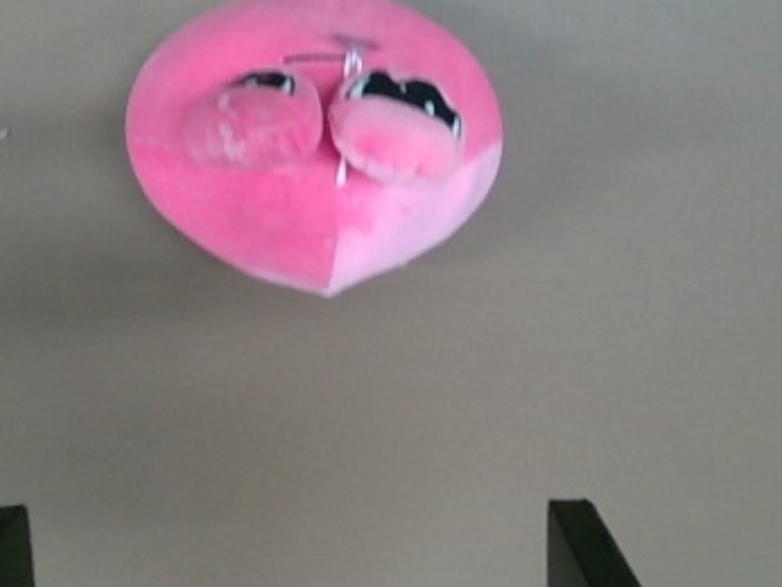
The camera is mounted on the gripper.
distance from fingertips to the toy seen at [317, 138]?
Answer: The toy seen at [317, 138] sits 19.8 centimeters from the gripper's fingertips.
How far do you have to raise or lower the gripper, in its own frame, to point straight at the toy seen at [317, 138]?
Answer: The up/down offset of the toy seen at [317, 138] from the tool axis, in the gripper's frame, is 6.1 centimeters up.
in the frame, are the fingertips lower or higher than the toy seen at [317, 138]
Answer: In the frame, the fingertips appear lower than the toy seen at [317, 138].
